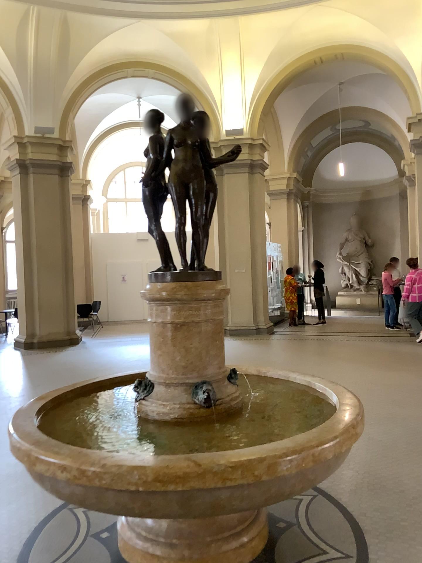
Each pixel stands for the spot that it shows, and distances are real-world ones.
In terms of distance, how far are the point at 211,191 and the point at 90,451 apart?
5.15 ft

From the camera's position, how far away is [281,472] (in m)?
1.93

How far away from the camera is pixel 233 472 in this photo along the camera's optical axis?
1851mm

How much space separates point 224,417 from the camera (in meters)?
2.59

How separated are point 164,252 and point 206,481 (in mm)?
1287

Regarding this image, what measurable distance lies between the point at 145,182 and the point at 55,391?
146 cm

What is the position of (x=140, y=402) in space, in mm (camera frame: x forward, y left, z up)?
(2611, 397, -684)

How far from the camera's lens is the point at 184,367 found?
8.45ft

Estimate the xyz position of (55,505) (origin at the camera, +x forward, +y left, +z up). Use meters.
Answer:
(3.15, 1.06, -1.52)

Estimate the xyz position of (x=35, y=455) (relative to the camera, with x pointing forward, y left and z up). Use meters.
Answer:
(2.06, 0.78, -0.77)

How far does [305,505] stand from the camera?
293 centimetres

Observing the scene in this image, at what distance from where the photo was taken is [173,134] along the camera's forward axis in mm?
2615

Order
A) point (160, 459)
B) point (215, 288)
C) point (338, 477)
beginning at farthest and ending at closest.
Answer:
point (338, 477)
point (215, 288)
point (160, 459)

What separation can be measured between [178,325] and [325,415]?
89 cm

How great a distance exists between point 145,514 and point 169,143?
1871 mm

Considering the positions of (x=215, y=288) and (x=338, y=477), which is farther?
(x=338, y=477)

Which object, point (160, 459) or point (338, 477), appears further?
point (338, 477)

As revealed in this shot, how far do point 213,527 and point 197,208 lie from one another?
5.64 ft

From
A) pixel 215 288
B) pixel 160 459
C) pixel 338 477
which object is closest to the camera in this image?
pixel 160 459

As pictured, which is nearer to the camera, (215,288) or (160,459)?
(160,459)

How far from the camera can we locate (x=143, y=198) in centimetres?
266

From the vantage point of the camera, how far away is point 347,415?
232 centimetres

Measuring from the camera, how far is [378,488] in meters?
3.23
